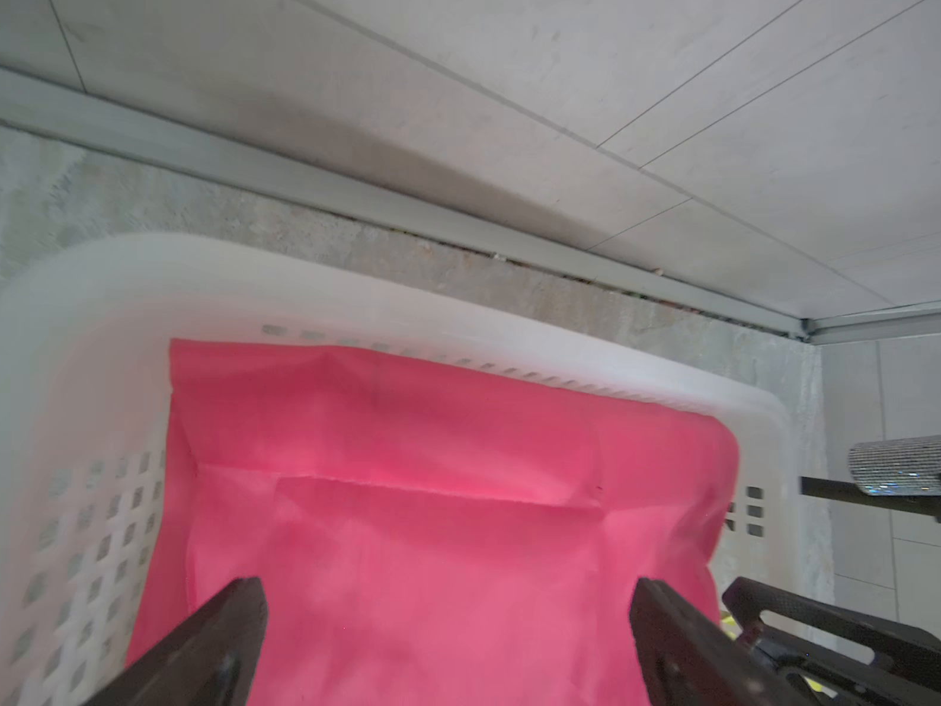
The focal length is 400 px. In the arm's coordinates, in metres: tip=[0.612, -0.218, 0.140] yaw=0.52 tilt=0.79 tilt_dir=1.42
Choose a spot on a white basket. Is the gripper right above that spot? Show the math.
White basket: at (29, 534)
Going straight down, the gripper lands at: (361, 522)
Error right in the picture: about -0.081 m
Error up in the picture: about 0.017 m, ignoring height (the point only appears below the landing spot because of the viewpoint)
Picture right, in the arm's axes = (cos(yaw), sin(yaw)) = (cos(0.52), sin(0.52)) = (0.868, 0.497)
Picture up, in the arm's axes = (-sin(yaw), cos(yaw)) = (-0.497, 0.868)
Move = error right * picture right + error up * picture up = -0.081 * (0.868, 0.497) + 0.017 * (-0.497, 0.868) = (-0.079, -0.026) m
Goal = tip + move = (0.612, -0.218) + (-0.079, -0.026) = (0.533, -0.244) m
Length of the move = sqrt((-0.079)^2 + (-0.026)^2) = 0.083 m
Lined up (within 0.02 m)? 0.083 >= 0.02, so no
